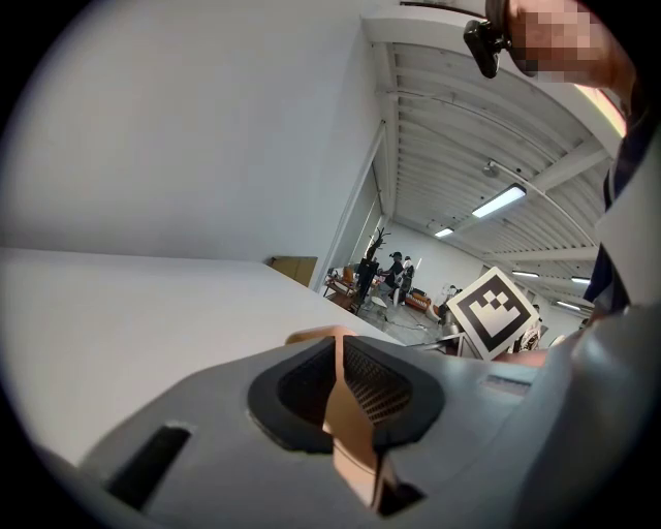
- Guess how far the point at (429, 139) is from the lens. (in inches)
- 58.0 in
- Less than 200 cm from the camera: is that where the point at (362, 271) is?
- no
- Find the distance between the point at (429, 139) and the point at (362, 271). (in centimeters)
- 243.1 cm
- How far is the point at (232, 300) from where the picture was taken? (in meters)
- 0.270 m
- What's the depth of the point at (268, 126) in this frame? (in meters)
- 0.457 m
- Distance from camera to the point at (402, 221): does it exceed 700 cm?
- no
